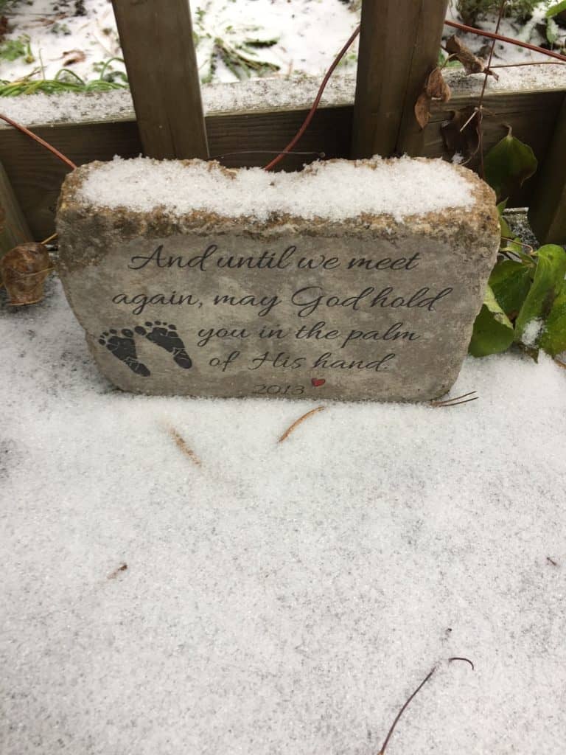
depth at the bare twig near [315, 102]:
43.5 cm
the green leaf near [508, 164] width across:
3.2 cm
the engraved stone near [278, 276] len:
22.6 cm
